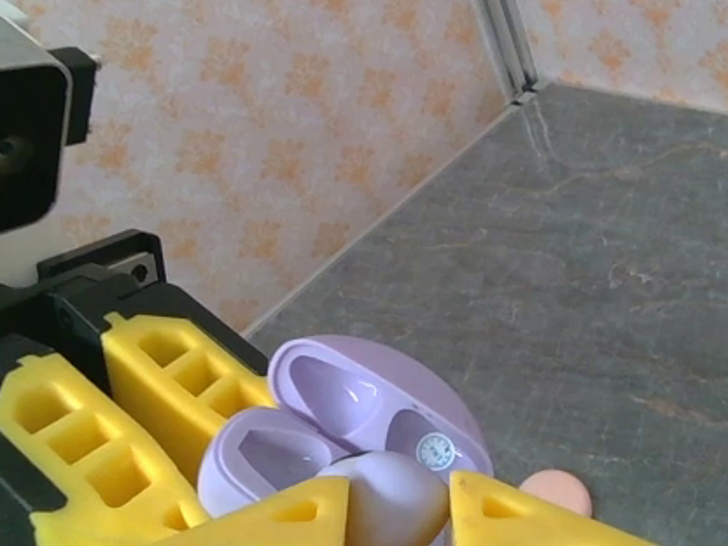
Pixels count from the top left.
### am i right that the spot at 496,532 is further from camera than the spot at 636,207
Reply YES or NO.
NO.

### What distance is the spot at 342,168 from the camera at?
It's about 812 mm away.

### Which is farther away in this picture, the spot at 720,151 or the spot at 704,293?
The spot at 720,151 is more distant.

